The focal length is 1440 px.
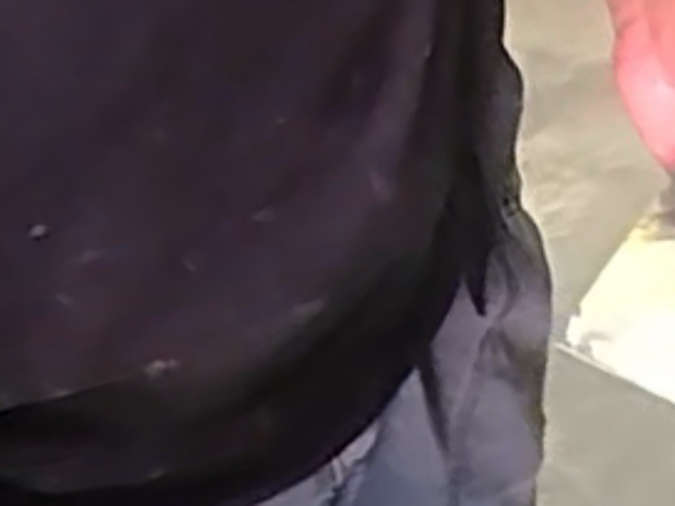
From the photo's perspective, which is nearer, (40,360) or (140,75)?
(140,75)

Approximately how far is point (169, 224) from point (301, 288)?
73 millimetres

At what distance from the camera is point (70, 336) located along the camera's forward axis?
1.279 feet

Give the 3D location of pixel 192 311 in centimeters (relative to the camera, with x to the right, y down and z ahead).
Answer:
(-4.1, 1.7, 41.7)

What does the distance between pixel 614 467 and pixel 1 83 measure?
1.252 m

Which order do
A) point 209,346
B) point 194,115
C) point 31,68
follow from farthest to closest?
point 209,346
point 194,115
point 31,68

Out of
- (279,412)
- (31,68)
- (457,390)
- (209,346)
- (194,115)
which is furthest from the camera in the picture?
(457,390)

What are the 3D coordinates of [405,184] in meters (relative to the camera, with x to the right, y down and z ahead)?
(0.022, -0.022, 0.467)

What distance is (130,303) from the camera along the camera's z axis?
1.298 feet

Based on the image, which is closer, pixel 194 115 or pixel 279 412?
pixel 194 115

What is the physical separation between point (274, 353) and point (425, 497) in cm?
28.3

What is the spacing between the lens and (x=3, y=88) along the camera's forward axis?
0.991 ft

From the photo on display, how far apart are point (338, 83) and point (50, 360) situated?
0.109m

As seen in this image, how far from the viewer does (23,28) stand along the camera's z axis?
292 mm

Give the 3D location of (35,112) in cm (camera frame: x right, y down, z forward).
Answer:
(-6.4, -3.0, 31.4)

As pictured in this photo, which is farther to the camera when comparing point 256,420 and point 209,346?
point 256,420

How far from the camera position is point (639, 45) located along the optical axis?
42.2cm

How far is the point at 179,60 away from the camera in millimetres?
326

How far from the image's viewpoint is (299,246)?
42.9 centimetres

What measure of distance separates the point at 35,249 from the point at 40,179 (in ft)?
0.079

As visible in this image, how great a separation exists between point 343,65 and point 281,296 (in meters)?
0.077

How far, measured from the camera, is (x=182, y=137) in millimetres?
352

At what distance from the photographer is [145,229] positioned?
1.222 feet
